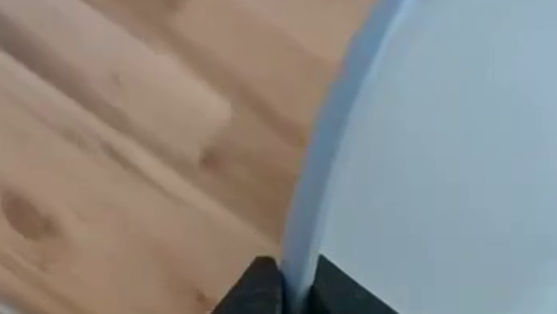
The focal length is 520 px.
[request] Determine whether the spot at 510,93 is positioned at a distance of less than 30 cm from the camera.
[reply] yes
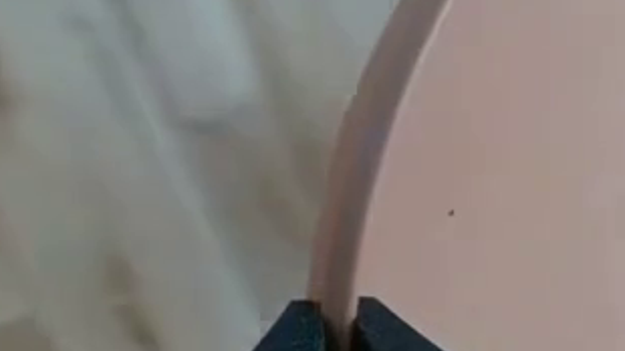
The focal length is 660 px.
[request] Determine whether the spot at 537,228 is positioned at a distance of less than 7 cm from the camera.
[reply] no
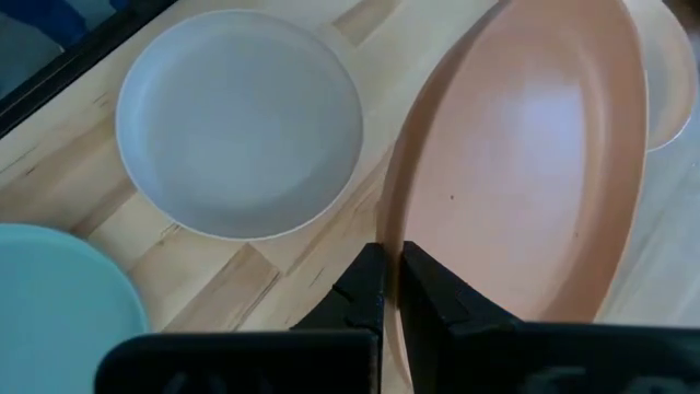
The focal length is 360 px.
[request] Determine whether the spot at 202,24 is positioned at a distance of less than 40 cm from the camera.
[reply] yes
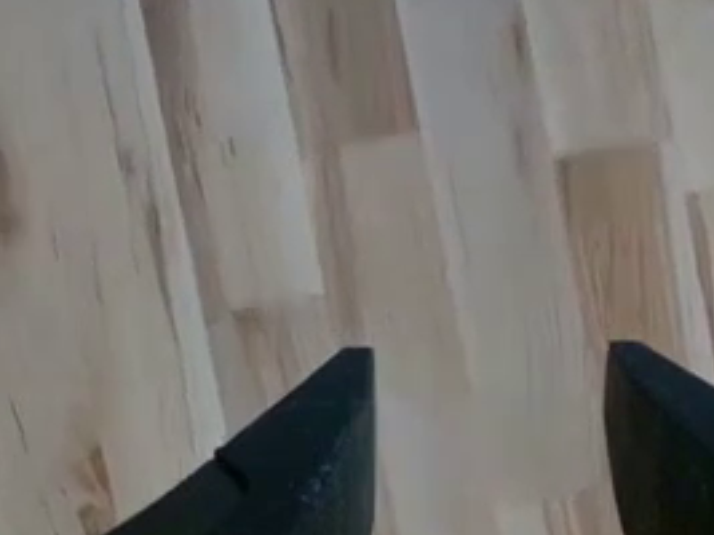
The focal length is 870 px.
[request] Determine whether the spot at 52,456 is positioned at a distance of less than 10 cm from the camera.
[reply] no
